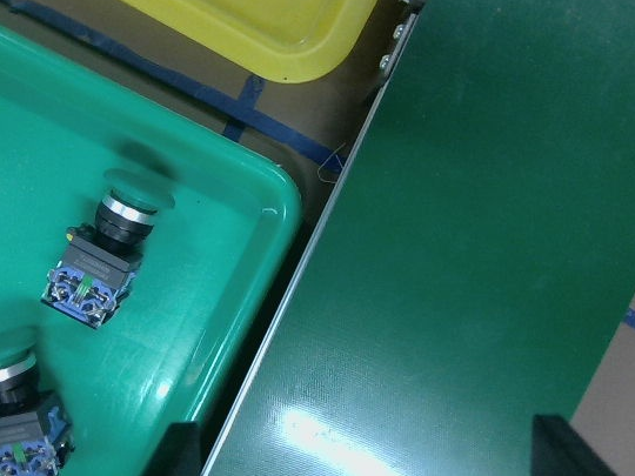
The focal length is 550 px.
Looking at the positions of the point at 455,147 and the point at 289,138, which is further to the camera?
the point at 289,138

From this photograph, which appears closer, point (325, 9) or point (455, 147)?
point (455, 147)

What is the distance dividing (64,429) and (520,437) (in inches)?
9.63

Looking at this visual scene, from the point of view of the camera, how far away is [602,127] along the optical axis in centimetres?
24.8

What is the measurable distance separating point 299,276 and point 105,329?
133 millimetres

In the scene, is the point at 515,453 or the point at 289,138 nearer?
the point at 515,453

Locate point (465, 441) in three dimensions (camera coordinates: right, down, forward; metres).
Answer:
(0.070, 0.097, 0.261)

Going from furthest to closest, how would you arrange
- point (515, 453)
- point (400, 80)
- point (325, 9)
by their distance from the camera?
point (325, 9) > point (515, 453) > point (400, 80)

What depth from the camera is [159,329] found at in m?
0.314

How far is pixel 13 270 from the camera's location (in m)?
0.305

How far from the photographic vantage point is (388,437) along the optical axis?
260 mm

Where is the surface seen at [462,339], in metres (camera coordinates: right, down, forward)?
(0.068, 0.047, 0.256)

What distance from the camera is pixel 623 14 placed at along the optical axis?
0.799 ft

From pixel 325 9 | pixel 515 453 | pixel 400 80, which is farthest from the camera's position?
pixel 325 9

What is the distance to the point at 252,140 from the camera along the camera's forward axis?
306 millimetres

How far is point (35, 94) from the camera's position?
0.291 metres

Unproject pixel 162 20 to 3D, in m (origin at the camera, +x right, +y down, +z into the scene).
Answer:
(-0.076, -0.106, 0.267)

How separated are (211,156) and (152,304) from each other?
0.305 ft

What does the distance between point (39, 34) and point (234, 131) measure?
0.374 ft

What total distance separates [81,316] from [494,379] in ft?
0.682

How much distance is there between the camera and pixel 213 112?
303mm

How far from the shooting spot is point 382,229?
9.78 inches

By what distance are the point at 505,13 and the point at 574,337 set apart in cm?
15.3
